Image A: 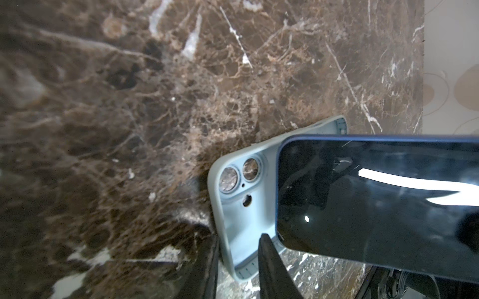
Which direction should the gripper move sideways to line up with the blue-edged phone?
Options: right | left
right
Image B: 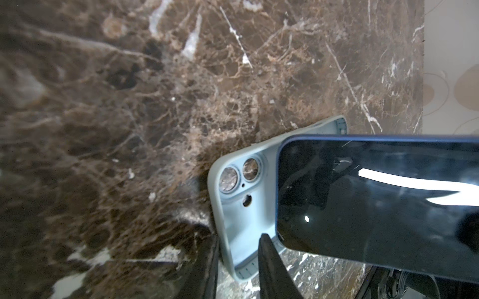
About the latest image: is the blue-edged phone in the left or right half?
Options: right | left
right
